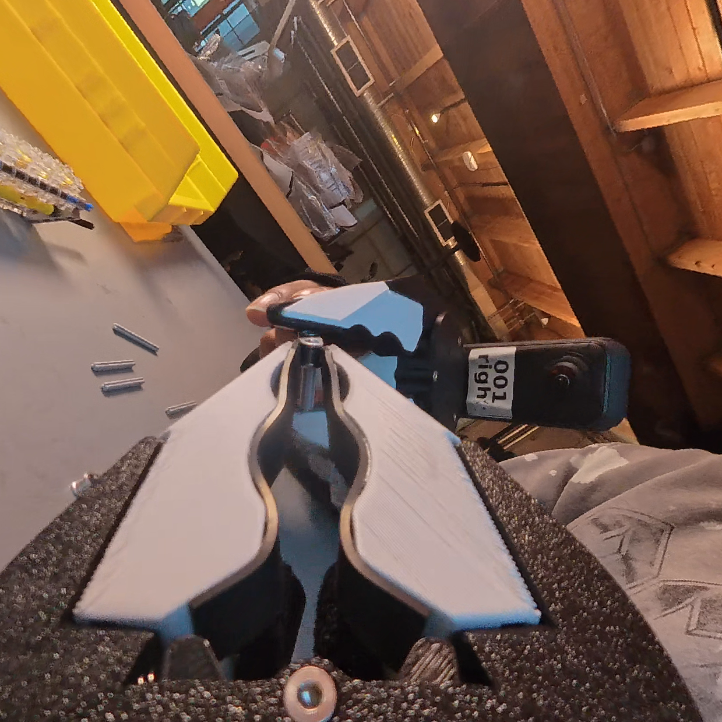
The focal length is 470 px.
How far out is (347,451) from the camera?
0.335ft

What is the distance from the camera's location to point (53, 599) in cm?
5.9

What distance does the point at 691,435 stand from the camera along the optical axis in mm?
5128

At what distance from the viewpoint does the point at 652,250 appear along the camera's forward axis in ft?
14.372

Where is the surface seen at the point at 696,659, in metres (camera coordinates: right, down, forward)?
(0.171, 0.157, 0.249)

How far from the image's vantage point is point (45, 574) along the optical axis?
0.062 meters

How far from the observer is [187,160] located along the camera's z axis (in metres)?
0.390

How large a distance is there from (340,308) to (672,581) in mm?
273

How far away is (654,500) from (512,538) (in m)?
0.334

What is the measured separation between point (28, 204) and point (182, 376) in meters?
0.141

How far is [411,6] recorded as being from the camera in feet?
17.709

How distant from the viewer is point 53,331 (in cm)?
23.2

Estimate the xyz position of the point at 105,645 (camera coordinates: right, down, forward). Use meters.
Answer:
(-0.033, 0.037, 0.054)

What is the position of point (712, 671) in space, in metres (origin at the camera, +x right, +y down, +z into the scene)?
(0.175, 0.159, 0.243)

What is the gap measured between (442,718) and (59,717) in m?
0.043

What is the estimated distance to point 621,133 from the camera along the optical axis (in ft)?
13.220
